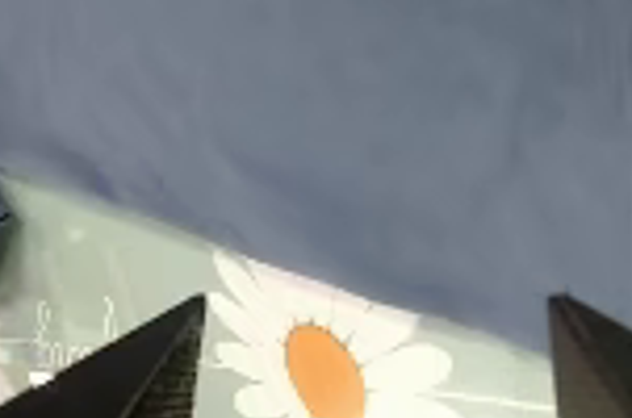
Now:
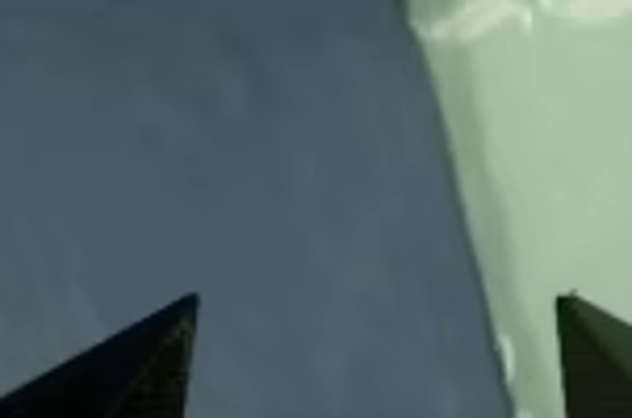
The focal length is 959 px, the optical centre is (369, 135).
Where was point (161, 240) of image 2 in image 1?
[430, 192]
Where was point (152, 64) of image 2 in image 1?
out of view
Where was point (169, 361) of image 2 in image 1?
on the gripper
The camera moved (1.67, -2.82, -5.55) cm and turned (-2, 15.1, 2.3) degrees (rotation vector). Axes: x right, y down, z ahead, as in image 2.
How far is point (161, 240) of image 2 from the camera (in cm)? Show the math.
In image 1: (430, 192)
Lens distortion: small
Corrected for the turn = (430, 192) rotated by (2, -15.1, -2.3) degrees = (176, 162)
Shift in y = 162 − 240 = -78 px
Pixels from centre = 162 − 135 = 27 px
Depth = (focal length × move down − pixels from centre × move ahead) / shift = (959 × (-2.82) − 27 × (-5.55)) / (-78) = (-2704.38 − (-149.85)) / (-78) = -2554.53 / (-78) = 32.8 cm
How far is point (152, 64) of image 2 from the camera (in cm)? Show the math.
In image 1: out of view, so can't triangulate
Estimated depth ≈ 30.0 cm
